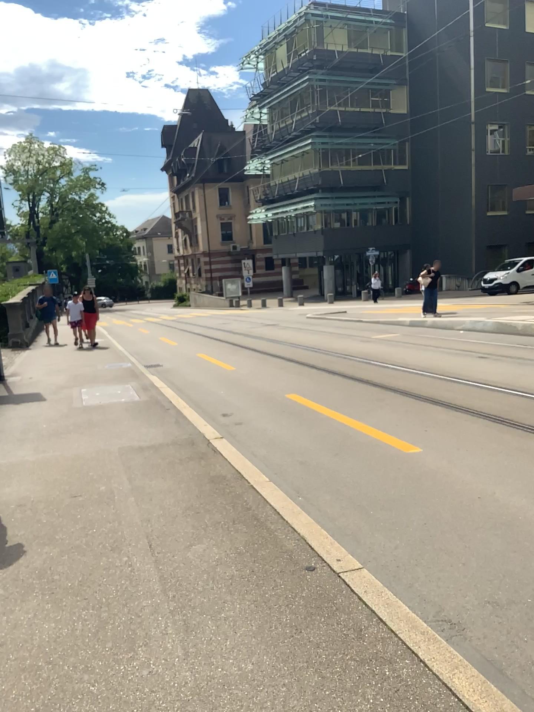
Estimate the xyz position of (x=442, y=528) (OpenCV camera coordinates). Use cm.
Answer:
(104, 106, 349)

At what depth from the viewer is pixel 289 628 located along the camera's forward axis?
247cm

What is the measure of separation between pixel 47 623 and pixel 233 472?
2017 millimetres

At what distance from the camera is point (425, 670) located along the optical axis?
7.18 ft

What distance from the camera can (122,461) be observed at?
16.1 feet

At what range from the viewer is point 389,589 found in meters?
2.87

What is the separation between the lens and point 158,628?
99.3 inches

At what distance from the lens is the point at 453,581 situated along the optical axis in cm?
291

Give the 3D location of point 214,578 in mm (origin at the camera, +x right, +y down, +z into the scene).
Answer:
(-255, 1135, 2928)

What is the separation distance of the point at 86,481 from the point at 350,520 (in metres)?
2.05

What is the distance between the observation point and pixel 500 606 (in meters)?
2.69

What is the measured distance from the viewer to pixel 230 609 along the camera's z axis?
2.64 m

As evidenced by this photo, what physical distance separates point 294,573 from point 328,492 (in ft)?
4.04

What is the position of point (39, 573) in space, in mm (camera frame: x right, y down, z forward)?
(-1169, 1158, 3061)

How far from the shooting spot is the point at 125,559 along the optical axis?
3.18 m
